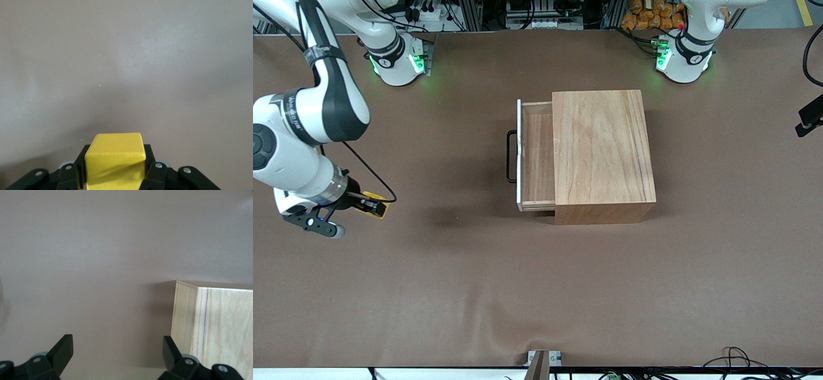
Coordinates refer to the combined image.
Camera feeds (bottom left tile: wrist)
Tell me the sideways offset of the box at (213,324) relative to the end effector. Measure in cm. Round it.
26cm to the right.

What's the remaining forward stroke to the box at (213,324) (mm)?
Something like 283mm.

